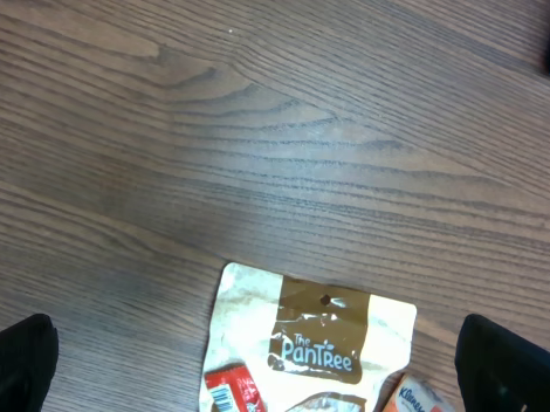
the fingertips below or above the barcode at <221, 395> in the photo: Above
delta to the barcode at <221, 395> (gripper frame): Left 2.0 cm, down 16.5 cm, forward 10.8 cm
